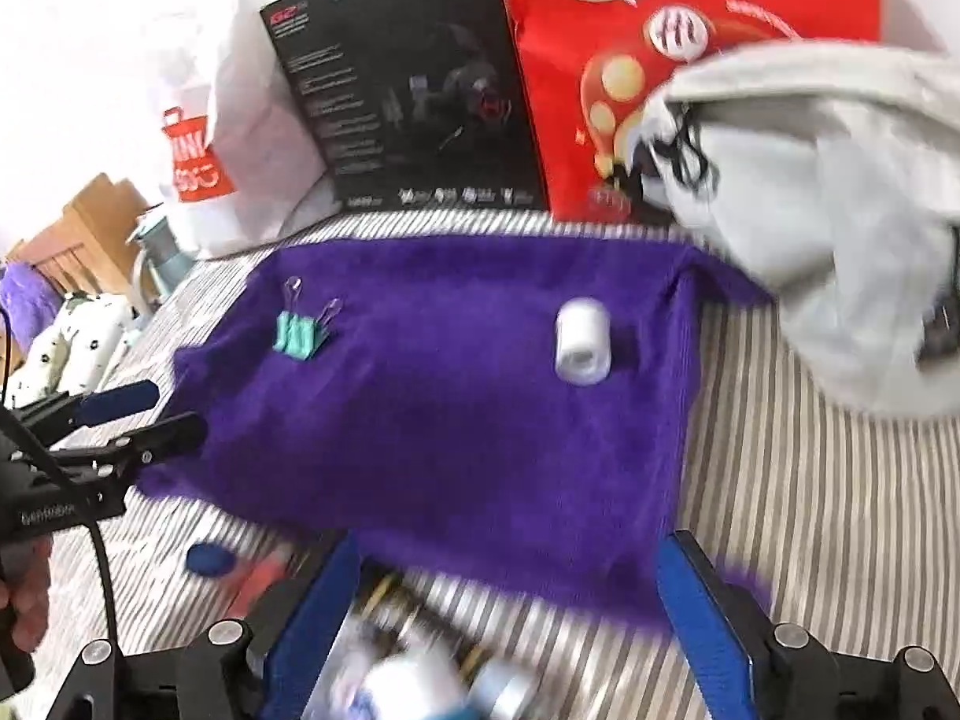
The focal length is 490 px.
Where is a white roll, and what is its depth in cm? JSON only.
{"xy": [582, 342], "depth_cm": 24.2}
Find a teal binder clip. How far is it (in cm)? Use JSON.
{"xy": [299, 334], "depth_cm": 31.9}
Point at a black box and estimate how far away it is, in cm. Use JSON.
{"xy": [413, 86], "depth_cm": 30.2}
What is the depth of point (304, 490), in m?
0.26
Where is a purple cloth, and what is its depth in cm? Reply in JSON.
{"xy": [460, 409], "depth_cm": 26.7}
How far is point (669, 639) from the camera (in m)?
0.18
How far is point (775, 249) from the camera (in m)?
0.19
